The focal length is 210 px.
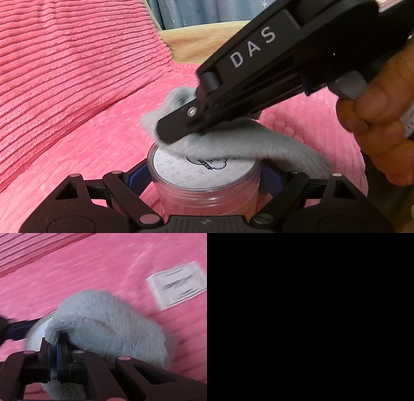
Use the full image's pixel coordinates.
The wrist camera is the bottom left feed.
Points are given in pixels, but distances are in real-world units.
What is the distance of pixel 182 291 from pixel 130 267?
0.111 meters

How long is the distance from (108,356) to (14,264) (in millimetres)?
470

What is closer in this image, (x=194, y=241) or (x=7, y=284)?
(x=194, y=241)

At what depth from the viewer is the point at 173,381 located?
0.074 m

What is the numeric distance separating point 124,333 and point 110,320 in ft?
0.043

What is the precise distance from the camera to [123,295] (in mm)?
316

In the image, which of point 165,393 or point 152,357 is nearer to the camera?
point 165,393

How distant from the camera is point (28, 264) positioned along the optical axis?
50.5cm

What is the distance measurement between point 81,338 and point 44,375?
1.67 inches

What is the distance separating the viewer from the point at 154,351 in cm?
14.4

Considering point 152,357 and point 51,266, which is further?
point 51,266

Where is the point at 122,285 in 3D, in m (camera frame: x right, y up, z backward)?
(0.030, 0.049, -0.331)

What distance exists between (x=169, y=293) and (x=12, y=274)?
40.1 centimetres

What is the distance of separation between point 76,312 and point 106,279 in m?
0.220

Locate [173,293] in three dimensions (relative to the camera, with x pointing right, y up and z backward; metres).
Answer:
(0.099, 0.030, -0.285)

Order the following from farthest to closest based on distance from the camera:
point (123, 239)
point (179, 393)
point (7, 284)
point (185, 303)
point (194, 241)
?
point (7, 284)
point (123, 239)
point (194, 241)
point (185, 303)
point (179, 393)

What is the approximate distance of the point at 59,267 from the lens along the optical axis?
1.442 ft

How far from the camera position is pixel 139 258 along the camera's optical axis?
1.180 feet

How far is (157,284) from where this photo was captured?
30.6 centimetres

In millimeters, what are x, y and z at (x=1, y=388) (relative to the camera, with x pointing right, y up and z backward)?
(-32, -25, -61)

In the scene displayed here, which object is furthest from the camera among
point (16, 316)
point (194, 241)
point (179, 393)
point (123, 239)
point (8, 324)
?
point (123, 239)

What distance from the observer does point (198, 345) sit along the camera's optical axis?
0.224m

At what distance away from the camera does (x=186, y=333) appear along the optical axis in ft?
0.792
